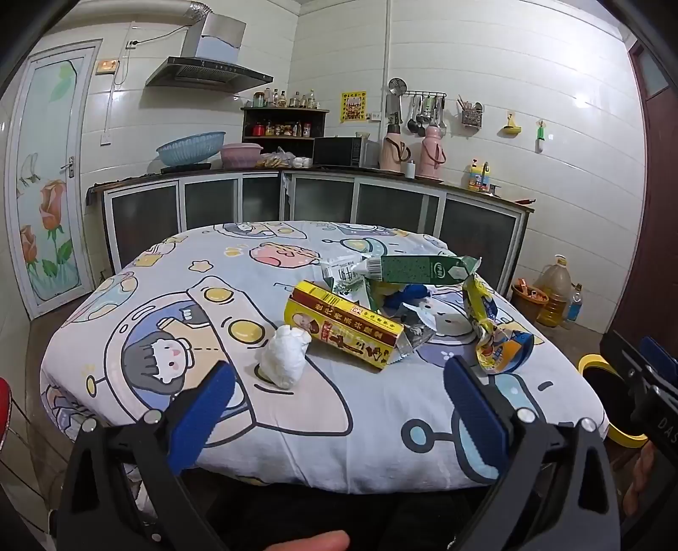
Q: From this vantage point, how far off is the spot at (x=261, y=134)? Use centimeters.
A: about 207.8 centimeters
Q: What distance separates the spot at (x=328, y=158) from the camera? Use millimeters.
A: about 1880 millimeters
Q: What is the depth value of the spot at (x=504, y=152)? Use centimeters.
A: about 143.5 centimeters
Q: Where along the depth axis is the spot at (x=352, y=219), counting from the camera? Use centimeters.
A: about 170.8 centimeters
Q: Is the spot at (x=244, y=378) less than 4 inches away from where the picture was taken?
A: no
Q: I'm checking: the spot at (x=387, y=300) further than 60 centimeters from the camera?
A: no
